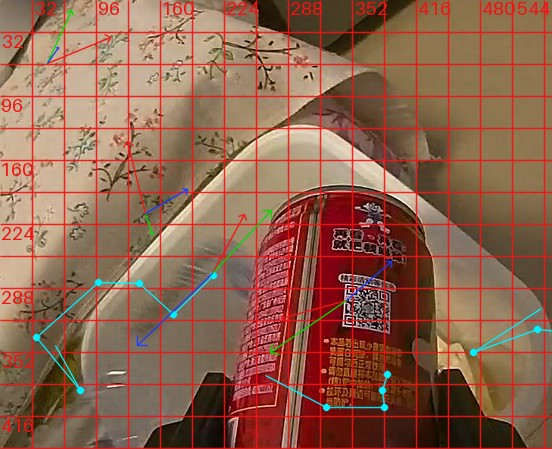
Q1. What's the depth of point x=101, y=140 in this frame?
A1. 29.0 cm

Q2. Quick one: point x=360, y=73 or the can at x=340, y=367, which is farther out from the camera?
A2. Point x=360, y=73

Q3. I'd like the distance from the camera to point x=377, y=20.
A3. 67.1 cm

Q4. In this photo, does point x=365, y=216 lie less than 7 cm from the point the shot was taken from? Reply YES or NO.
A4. NO

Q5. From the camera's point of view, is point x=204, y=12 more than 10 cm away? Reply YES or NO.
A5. YES

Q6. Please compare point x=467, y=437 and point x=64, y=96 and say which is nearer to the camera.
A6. Point x=467, y=437

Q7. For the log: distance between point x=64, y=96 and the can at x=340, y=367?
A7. 35.6 cm

